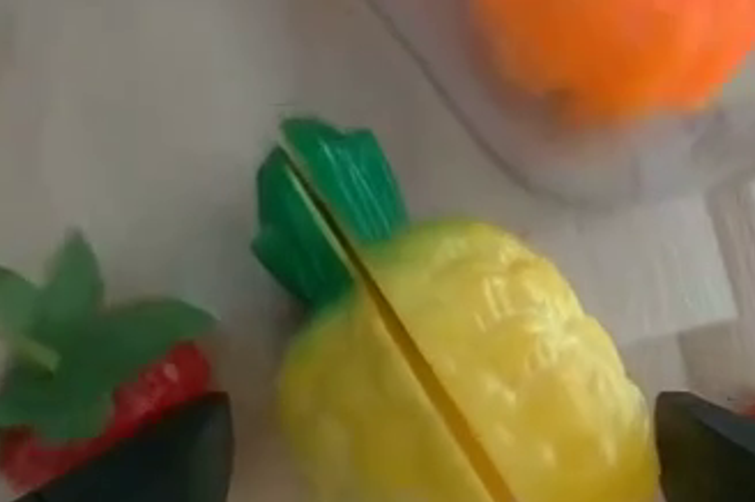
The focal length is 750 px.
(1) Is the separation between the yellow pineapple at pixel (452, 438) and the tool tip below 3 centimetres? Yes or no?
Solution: Yes.
